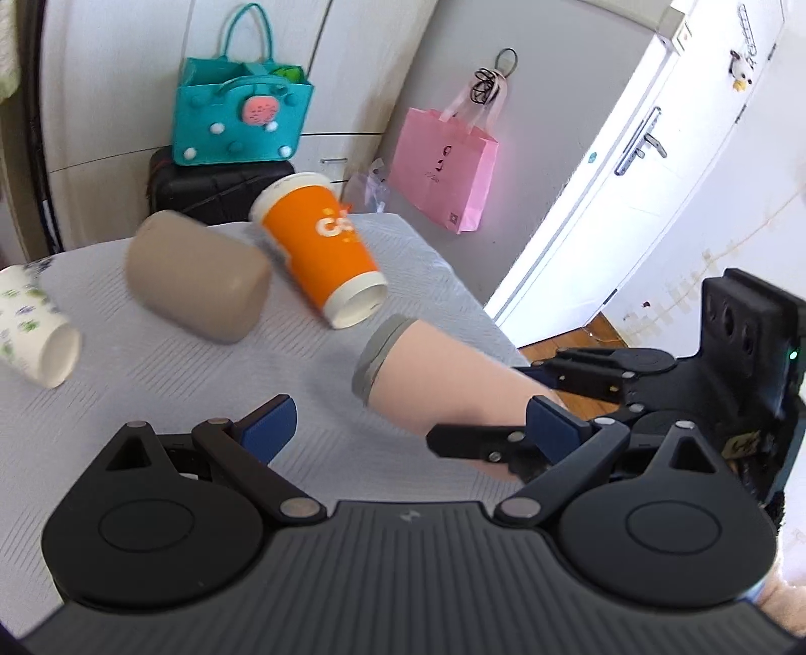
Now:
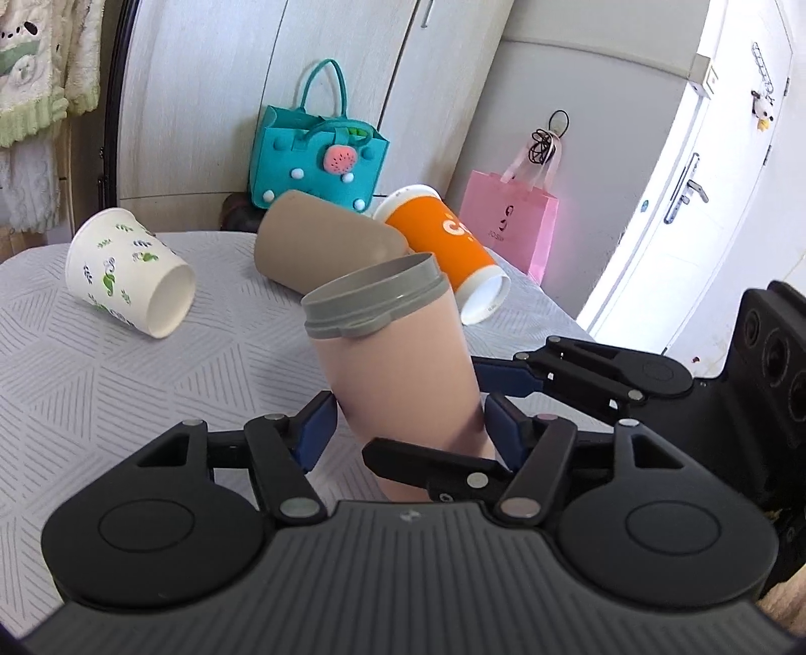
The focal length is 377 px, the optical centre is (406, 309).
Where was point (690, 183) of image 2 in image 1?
[648, 137]
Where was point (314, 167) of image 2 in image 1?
[234, 120]
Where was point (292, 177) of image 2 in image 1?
[212, 132]
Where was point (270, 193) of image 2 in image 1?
[191, 150]
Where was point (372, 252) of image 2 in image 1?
[225, 284]
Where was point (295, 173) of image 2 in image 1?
[214, 128]
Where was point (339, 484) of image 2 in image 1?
hidden
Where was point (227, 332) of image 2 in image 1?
[112, 370]
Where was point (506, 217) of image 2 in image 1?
[443, 158]
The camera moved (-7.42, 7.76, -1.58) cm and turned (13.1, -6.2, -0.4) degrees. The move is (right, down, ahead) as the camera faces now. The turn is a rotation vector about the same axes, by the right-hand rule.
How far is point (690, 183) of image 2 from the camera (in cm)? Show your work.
Same point in image 1: (648, 137)
Lens distortion: too large to triangulate
Estimated depth ~ 74.5 cm
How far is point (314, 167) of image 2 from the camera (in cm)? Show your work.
Same point in image 1: (234, 120)
Lens distortion: too large to triangulate
Estimated depth ~ 75.8 cm
